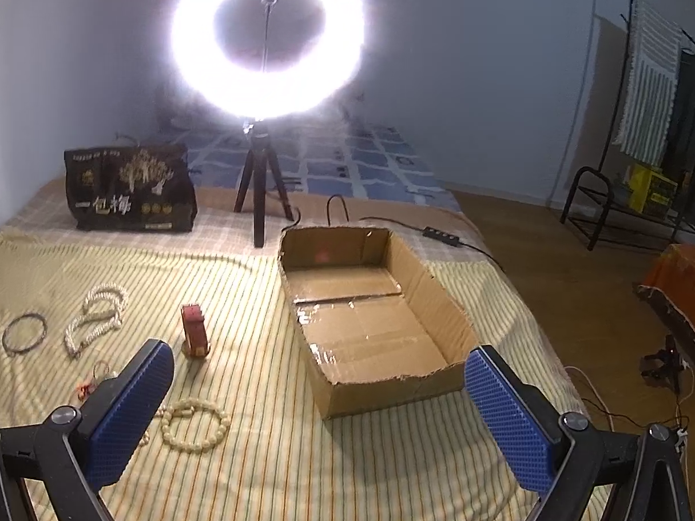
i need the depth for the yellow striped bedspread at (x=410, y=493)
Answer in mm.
Somewhere near 237 millimeters.

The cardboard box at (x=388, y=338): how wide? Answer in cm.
About 17.8 centimeters across.

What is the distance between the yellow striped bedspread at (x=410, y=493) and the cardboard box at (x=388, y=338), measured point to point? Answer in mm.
Best guess: 192 millimeters.

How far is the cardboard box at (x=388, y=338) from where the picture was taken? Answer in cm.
That's 40.0 centimeters.

